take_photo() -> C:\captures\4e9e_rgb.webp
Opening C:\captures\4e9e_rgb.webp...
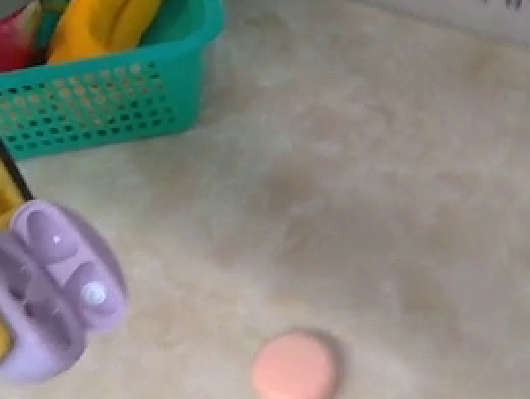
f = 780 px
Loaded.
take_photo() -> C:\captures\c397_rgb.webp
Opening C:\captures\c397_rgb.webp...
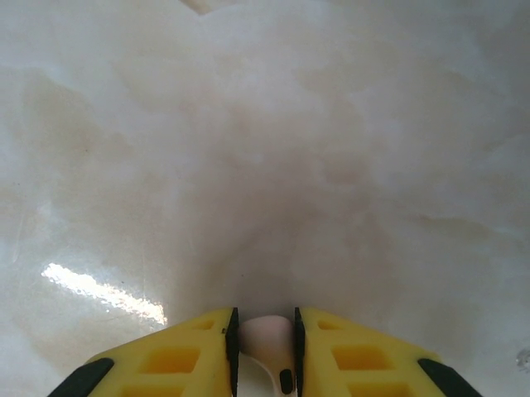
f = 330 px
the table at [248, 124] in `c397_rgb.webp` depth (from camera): 3 inches.
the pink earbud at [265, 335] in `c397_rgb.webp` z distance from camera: 4 inches.
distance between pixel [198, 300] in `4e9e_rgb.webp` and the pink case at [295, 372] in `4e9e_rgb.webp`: 4 inches.
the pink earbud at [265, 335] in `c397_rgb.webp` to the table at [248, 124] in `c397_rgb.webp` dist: 2 inches.
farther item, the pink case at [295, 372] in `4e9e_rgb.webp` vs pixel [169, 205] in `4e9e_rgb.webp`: Pixel [169, 205] in `4e9e_rgb.webp`.
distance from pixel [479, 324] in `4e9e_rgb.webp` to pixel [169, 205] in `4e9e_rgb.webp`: 9 inches.
